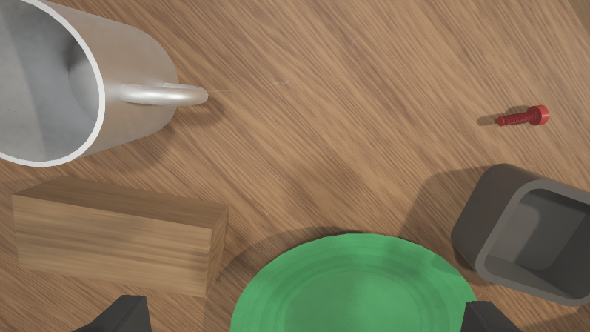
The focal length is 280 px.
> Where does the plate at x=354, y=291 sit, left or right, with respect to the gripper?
From what I can see, right.
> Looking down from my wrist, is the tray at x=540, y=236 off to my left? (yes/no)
no
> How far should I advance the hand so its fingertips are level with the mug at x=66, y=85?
14.3 centimeters.
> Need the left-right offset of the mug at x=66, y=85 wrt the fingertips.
Probably 18.5 centimeters to the left.
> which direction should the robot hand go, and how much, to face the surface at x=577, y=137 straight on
21.9 centimeters to the right and 3.0 centimeters up, roughly.
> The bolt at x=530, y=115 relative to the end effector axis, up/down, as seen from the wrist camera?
Roughly 4.9 centimeters up.
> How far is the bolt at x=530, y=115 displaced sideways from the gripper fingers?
It comes to 16.8 centimeters to the right.
